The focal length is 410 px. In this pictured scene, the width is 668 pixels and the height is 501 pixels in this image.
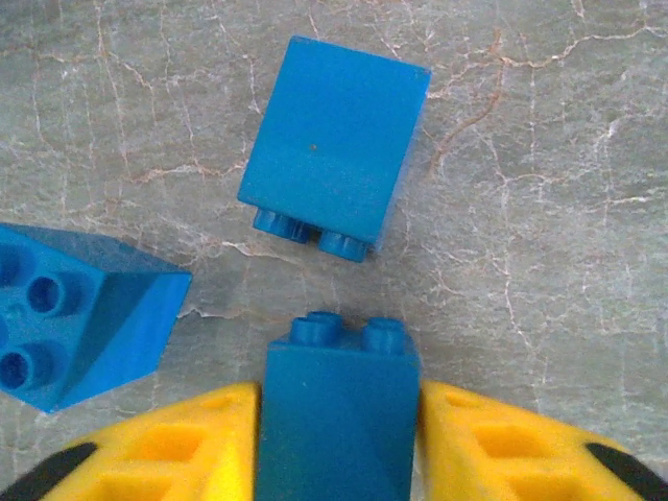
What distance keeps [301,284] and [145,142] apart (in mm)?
66

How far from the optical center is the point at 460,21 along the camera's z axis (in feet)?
0.379

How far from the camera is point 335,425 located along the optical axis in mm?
85

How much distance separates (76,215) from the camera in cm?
12.8

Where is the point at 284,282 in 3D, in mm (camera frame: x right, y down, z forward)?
(-15, 10, 117)

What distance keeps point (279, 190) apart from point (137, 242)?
6.3cm

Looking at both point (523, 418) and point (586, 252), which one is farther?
point (586, 252)

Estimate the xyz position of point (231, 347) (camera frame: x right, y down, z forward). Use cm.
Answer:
(-3.1, 2.9, 11.8)

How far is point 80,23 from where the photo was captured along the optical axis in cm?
13.2

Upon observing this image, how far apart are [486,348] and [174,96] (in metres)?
0.118

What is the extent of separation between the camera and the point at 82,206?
12.8 cm

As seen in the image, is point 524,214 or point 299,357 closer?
point 299,357

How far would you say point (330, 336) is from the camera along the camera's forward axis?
0.092 meters

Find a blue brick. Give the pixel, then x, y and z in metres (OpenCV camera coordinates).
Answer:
[337,361], at (0.000, 0.024, 0.085)

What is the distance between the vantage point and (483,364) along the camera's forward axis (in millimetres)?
109

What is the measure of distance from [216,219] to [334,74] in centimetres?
5.7

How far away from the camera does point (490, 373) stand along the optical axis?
108mm

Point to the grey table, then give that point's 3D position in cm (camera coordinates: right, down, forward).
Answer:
[543, 157], at (5.6, -2.4, 11.0)

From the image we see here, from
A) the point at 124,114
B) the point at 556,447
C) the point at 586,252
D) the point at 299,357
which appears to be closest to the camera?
the point at 556,447
